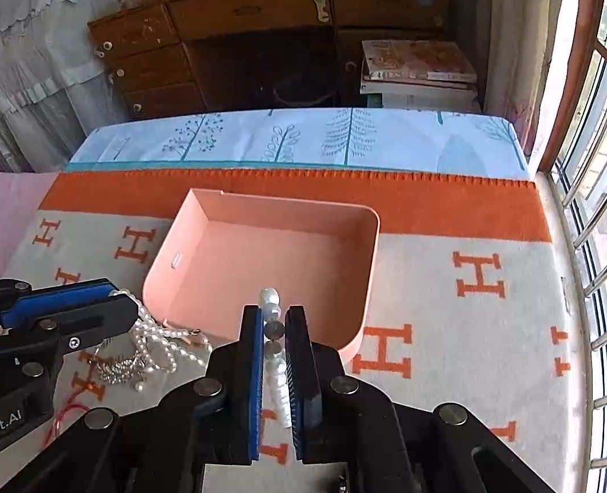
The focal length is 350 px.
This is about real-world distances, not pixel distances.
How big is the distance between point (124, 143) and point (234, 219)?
28.1cm

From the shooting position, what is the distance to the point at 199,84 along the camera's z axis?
108.8 cm

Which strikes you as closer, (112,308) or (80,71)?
(112,308)

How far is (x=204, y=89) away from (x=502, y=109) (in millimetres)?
974

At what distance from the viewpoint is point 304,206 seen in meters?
0.298

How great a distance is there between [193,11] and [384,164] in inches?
34.87

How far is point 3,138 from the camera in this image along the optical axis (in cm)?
123.9

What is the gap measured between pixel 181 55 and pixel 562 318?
1202 millimetres

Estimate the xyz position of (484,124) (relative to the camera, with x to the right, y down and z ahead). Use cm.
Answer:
(23.9, -15.5, 39.5)

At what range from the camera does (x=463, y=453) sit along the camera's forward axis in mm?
54

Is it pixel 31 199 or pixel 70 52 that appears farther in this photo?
pixel 70 52

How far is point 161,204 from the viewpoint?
1.263ft

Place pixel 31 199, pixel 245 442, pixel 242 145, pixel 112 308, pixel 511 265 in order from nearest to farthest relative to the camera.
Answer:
pixel 245 442 < pixel 112 308 < pixel 511 265 < pixel 242 145 < pixel 31 199

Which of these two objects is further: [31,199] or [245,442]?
[31,199]

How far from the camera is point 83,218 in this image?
1.298 feet

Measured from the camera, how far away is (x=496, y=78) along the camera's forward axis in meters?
0.540

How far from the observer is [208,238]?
0.345 m

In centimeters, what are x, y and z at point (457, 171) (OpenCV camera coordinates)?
(17.1, -8.0, 35.5)

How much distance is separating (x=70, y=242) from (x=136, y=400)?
236 millimetres

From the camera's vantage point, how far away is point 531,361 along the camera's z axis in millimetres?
234

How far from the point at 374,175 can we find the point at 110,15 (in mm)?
1103

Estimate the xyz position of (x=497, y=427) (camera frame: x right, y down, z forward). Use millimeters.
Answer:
(151, 138, 212)

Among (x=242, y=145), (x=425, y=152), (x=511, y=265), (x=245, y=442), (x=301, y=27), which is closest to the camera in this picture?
(x=245, y=442)
